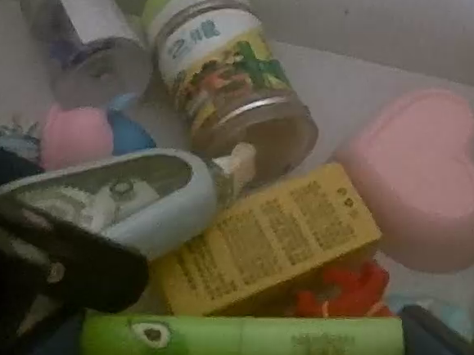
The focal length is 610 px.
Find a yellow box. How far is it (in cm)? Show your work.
Location: (278, 235)
Edges: (170, 309), (357, 194)
Span in pixels = sqrt((357 - 170)^2 + (309 - 194)^2) = 220 px
Real span ≈ 6.9 cm
Depth = focal length * real span / span in pixels = 610 * 6.9 / 220 = 19.1 cm
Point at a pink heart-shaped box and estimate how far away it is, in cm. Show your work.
Location: (414, 173)
Edges: (389, 105), (469, 265)
Span in pixels = sqrt((469 - 389)^2 + (265 - 105)^2) = 179 px
Real span ≈ 6.6 cm
Depth = focal length * real span / span in pixels = 610 * 6.6 / 179 = 22.5 cm
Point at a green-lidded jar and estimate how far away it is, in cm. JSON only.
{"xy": [232, 92], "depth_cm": 20.2}
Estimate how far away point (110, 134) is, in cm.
21.2
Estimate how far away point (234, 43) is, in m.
0.212
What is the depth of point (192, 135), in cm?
20.6
